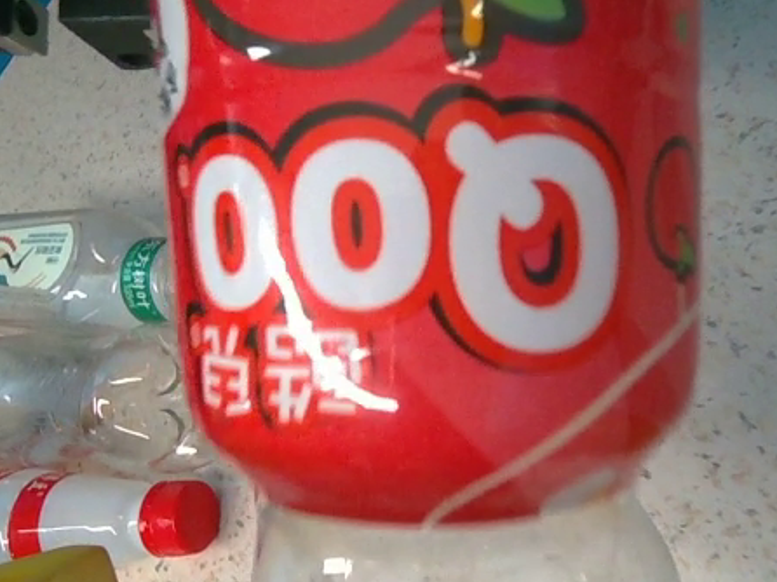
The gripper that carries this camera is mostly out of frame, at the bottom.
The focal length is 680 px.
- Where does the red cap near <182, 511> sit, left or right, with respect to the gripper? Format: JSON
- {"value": "left"}
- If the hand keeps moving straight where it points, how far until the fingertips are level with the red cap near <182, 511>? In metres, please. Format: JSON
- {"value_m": 0.141}
